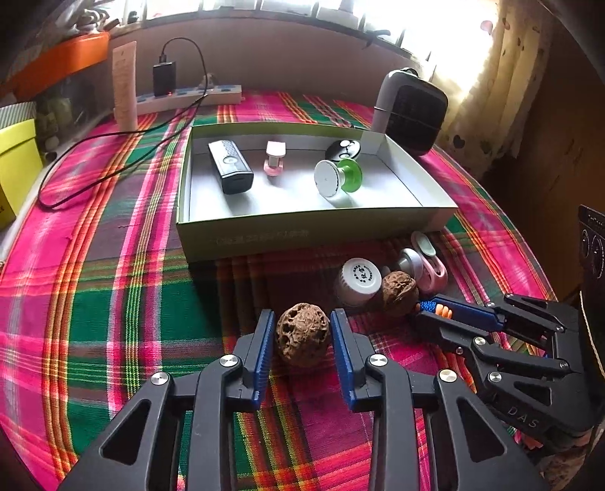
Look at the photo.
The depth at the pink holder at (430, 264) is 16 centimeters.
How much farther the grey-white knob at (410, 264) is than the plaid cloth at (113, 321) from the camera: 5 centimeters.
The Euclidean distance from the power strip at (189, 99) to the black charger at (164, 79) measures 8 centimeters.
The estimated depth of the white cap at (357, 280) from the camera is 13 centimeters.
Relative to the camera, the black bar at (231, 166) sits at a depth of 17 centimeters.
The range offset of the power strip at (189, 99) beyond pixel (178, 414) is 25 centimeters.
From the camera's viewpoint, the farther of the small pink clip at (274, 160) and the black charger at (164, 79) is the black charger.
The dark fan at (412, 113) and pixel (211, 241) are 33 centimeters apart.
